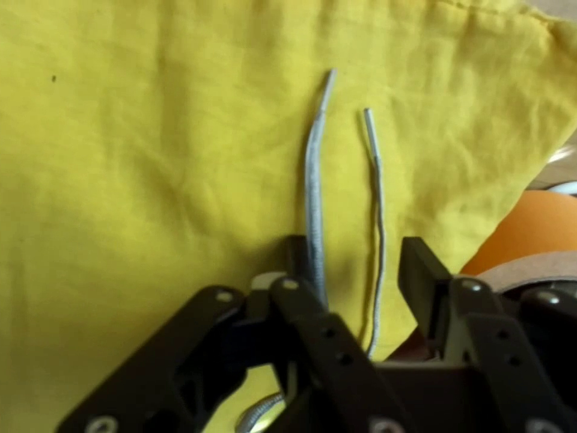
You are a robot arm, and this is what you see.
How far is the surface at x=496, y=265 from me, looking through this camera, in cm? 21.6 centimetres
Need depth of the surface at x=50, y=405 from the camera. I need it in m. 0.164 metres
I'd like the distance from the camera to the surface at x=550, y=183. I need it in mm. 247 millimetres
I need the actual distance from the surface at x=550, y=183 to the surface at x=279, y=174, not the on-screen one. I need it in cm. 16.6 centimetres
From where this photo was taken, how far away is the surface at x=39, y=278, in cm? 15.6 centimetres
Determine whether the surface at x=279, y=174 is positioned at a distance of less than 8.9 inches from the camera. yes
